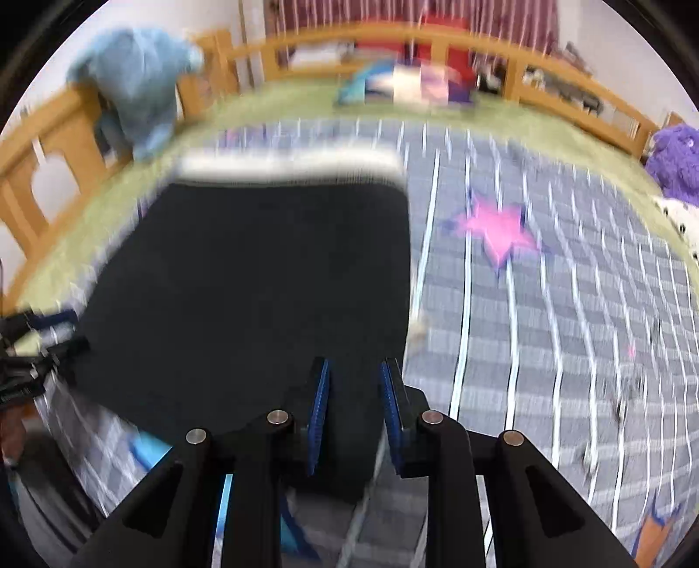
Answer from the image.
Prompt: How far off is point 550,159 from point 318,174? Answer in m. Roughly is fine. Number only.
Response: 0.50

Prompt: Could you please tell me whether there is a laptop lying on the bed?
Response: No, there is no laptop to be seen on the bed.

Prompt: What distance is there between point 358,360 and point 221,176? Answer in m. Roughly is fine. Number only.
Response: 0.23

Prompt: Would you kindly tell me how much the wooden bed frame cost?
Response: Sorry, the photo can't tell me that.

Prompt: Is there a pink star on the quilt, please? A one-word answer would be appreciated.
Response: Yes

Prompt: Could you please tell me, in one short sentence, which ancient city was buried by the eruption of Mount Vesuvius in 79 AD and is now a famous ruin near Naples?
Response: The city was Pompeii.

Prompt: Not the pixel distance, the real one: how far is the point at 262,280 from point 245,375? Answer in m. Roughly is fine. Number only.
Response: 0.06

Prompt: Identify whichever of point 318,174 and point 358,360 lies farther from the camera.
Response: point 318,174

